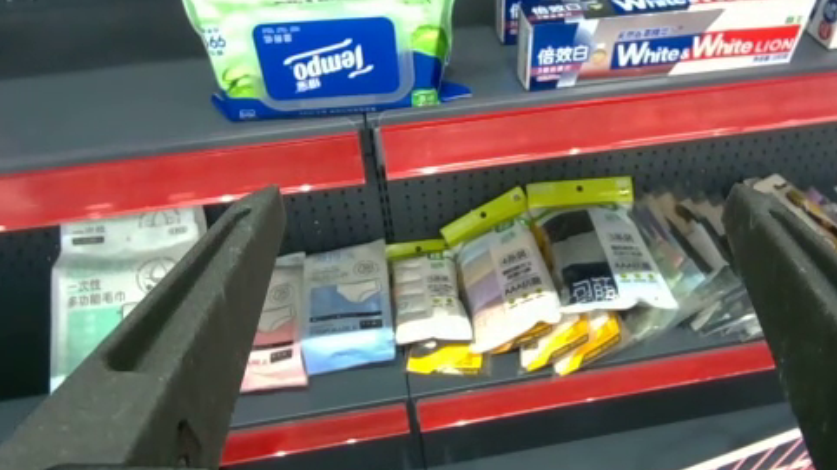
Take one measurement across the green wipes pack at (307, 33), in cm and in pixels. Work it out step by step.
Actual span ≈ 17.1 cm
Endpoints: (202, 38), (450, 28)
Span in pixels = sqrt((450 - 202)^2 + (38 - 28)^2) = 248 px
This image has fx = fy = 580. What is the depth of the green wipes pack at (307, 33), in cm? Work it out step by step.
Depth = focal length * actual span / span in pixels = 580 * 17.1 / 248 = 40.0 cm
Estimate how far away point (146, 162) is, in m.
0.417
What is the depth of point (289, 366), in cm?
73.1
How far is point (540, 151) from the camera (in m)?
0.444
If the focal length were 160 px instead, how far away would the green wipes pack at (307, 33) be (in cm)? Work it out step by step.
Depth = focal length * actual span / span in pixels = 160 * 17.1 / 248 = 11.0 cm
